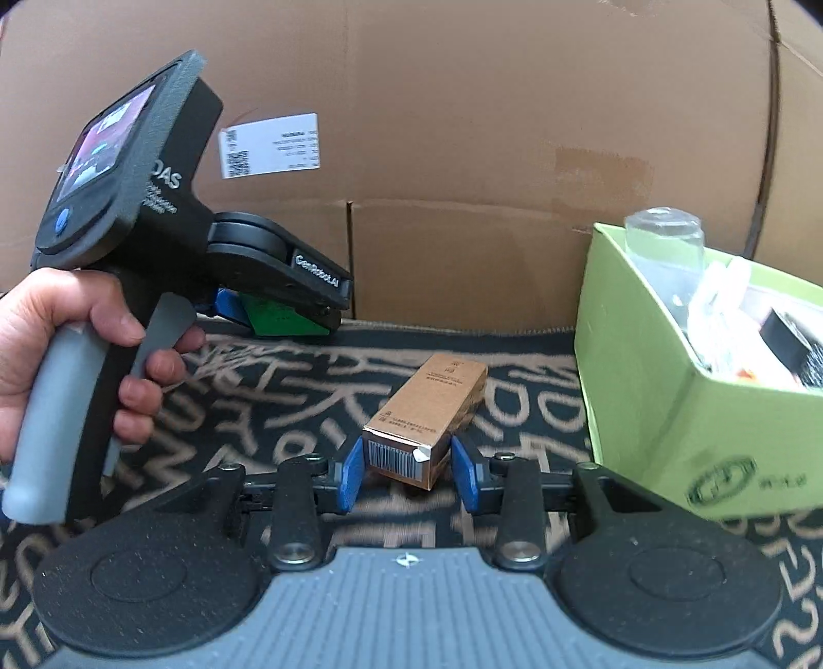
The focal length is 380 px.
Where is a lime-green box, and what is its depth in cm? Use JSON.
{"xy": [724, 449], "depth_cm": 11.4}
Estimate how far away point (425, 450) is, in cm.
12.9
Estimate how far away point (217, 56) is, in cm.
19.9
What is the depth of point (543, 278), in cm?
27.1
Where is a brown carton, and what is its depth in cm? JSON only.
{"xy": [407, 435], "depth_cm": 13.4}
